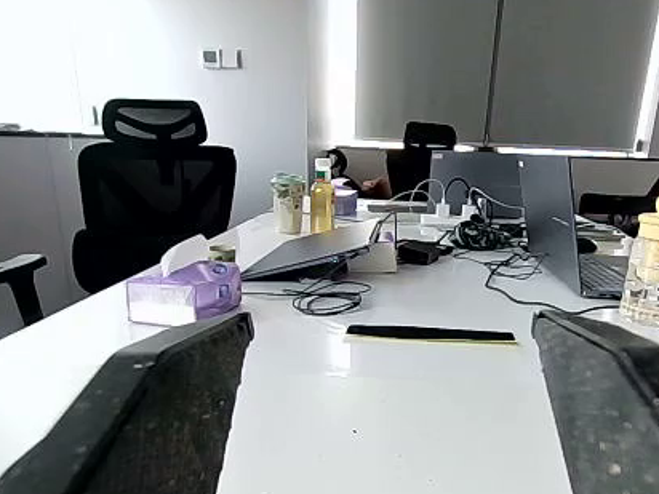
- what is distance of the bottle at column 658, row 262 to the camera
(A) 300 mm
(B) 623 mm
- (B) 623 mm
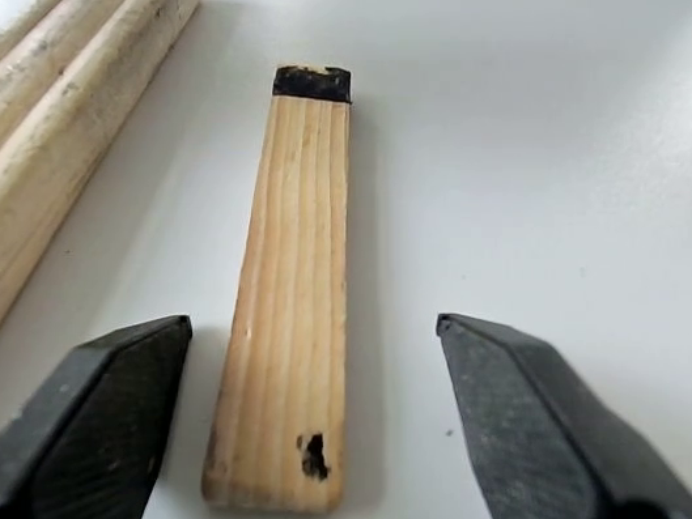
- what is distance of the surface at column 164, row 149 to the camera
(A) 61 mm
(B) 128 mm
- (B) 128 mm
